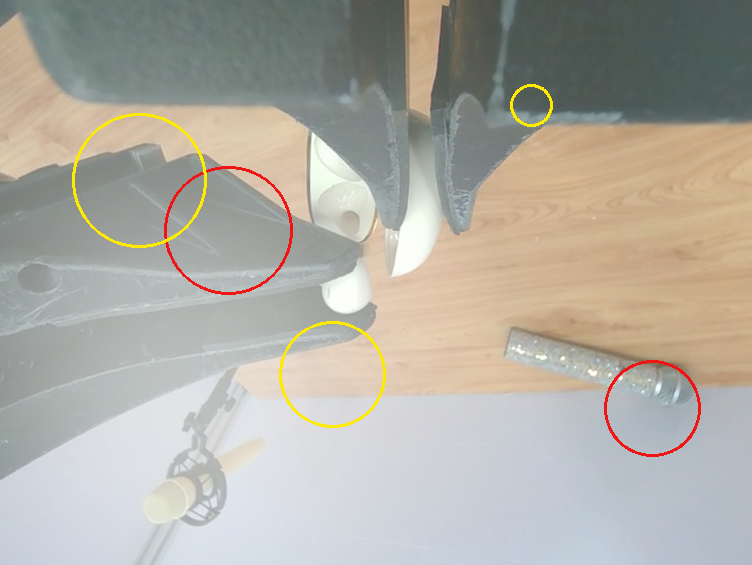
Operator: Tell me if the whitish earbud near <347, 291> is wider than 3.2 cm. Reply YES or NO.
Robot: NO.
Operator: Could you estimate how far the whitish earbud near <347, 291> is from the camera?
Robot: Around 14.1 cm.
